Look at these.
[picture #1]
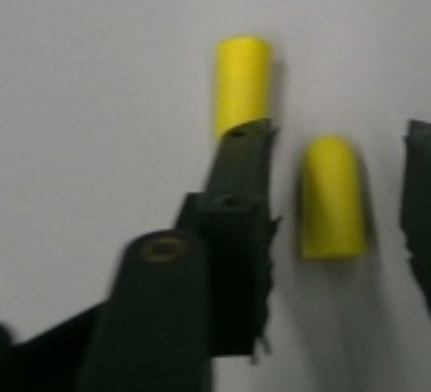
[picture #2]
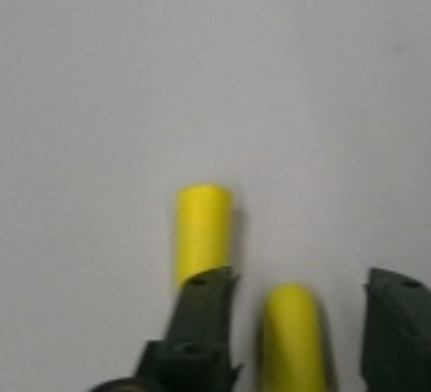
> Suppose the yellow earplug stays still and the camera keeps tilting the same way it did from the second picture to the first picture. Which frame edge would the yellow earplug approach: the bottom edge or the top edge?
The top edge
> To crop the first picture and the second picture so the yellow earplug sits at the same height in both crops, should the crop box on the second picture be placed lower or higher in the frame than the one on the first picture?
Lower
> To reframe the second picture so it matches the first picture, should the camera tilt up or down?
Down
